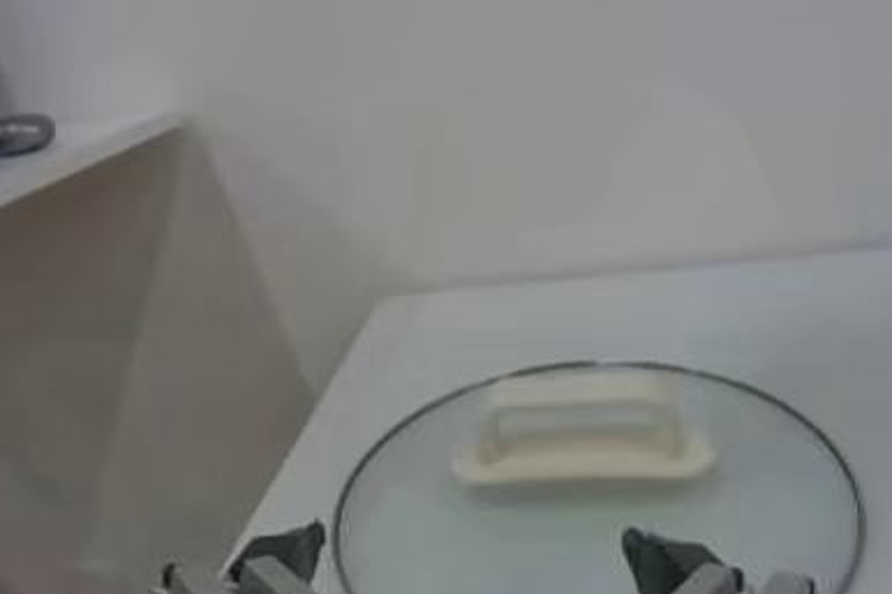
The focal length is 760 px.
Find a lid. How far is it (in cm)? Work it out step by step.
Pixel: (447, 544)
Edges: (347, 488), (856, 488)
Apparent size = 856 - 347 = 509 px
Actual size: about 28.6 cm
Distance = focal length * actual size / apparent size = 760 * 28.6 / 509 = 42.7 cm
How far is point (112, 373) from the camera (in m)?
0.890
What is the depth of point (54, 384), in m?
0.915
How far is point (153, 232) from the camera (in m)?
0.789
